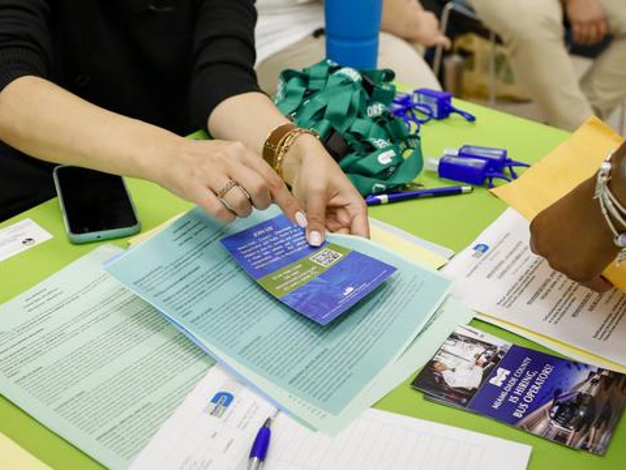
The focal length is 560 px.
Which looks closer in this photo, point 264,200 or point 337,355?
point 337,355

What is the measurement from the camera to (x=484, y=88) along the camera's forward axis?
9.27 ft

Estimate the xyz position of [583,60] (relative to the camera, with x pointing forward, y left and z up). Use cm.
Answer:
(310, -155, 100)

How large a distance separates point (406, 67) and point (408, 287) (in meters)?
1.21

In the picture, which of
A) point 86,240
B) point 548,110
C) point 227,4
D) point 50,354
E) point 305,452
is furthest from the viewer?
point 548,110

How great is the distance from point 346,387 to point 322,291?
0.12m

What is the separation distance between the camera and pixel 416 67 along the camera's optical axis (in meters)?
1.73

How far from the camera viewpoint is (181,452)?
516mm

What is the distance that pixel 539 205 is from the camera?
745mm

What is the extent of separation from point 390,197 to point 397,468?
456 millimetres

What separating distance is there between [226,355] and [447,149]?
57 cm

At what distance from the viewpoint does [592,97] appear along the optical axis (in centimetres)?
252

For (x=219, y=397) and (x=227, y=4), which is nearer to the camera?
(x=219, y=397)

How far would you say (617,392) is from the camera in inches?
21.8

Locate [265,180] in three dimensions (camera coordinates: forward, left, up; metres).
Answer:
(0.72, 0.06, 0.07)

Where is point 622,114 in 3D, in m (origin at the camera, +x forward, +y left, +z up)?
(2.66, -1.54, 0.60)

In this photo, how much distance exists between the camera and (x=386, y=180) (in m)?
0.88

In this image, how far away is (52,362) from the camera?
61cm

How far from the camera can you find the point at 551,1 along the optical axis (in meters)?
2.33

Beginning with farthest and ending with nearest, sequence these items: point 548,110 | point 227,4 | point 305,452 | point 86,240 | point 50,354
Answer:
point 548,110, point 227,4, point 86,240, point 50,354, point 305,452

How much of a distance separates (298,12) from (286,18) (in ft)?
0.14

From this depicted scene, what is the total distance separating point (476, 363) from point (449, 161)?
41 cm

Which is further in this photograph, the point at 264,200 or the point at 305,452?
the point at 264,200
